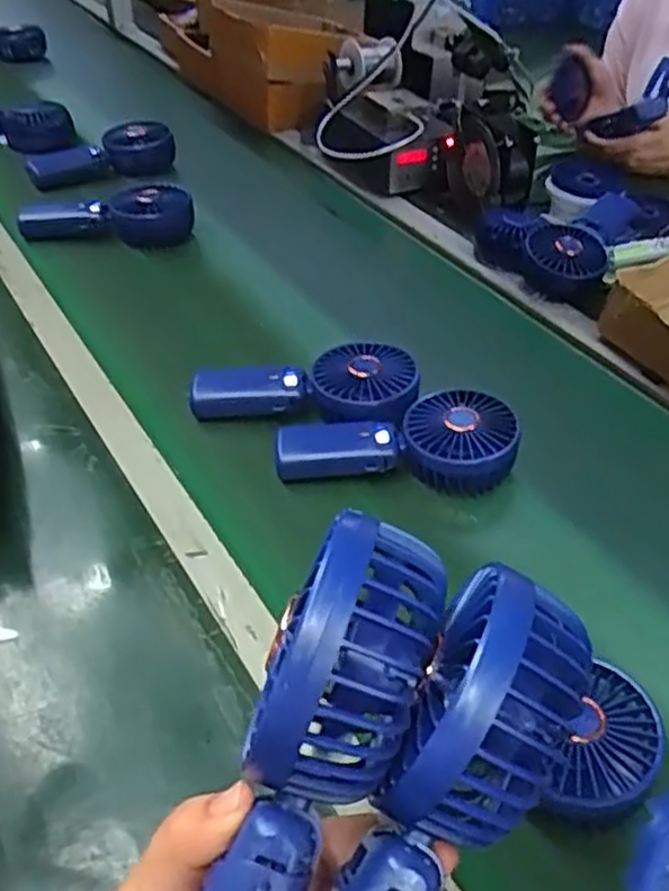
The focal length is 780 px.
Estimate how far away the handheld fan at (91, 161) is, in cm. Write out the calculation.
Edge pixels: (24, 165), (175, 144)
Actual size ≈ 19.3 cm
Apparent size = sqrt((175 - 24)^2 + (165 - 144)^2) = 152 px
Distance from the camera = focal length * actual size / apparent size = 780 * 19.3 / 152 = 99.0 cm
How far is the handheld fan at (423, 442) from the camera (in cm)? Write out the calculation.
Edge pixels: (277, 430), (518, 445)
Actual size ≈ 18.9 cm
Apparent size = sqrt((518 - 277)^2 + (445 - 430)^2) = 241 px
Distance from the camera = focal length * actual size / apparent size = 780 * 18.9 / 241 = 61.2 cm
